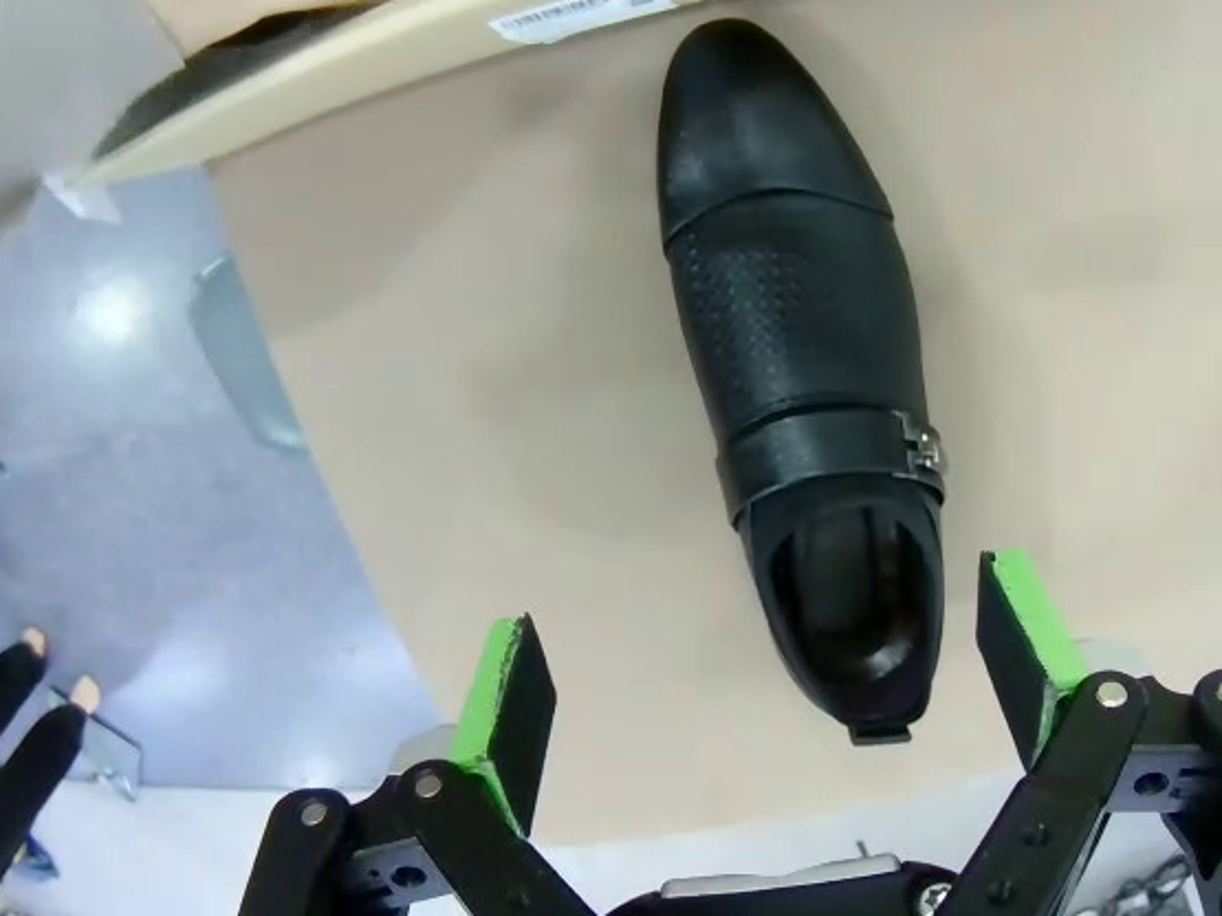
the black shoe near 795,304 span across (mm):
80
